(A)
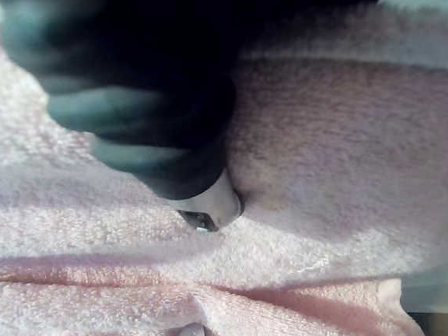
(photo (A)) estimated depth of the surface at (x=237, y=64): 2.9 inches.
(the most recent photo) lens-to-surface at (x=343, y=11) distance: 2.8 inches.
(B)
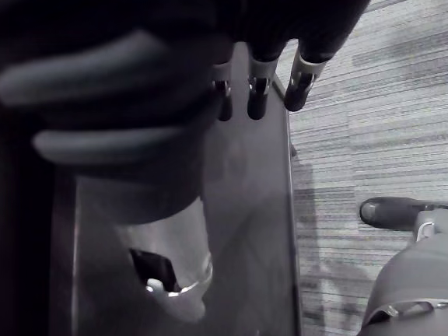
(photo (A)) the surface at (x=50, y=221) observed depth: 3.8 inches.
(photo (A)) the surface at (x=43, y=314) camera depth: 4.7 inches.
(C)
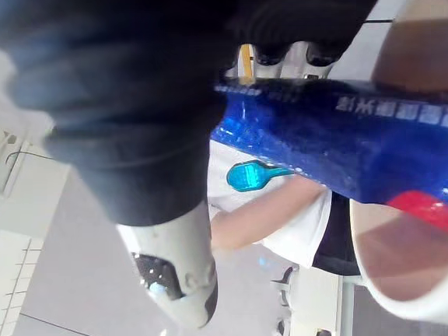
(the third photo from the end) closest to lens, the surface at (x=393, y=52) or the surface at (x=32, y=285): The surface at (x=393, y=52).
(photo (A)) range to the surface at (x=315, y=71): 3.1 inches.
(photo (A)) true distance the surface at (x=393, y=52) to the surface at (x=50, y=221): 5.6 inches.
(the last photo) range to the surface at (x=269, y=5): 2.6 inches.
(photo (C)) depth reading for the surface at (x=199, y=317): 3.4 inches.
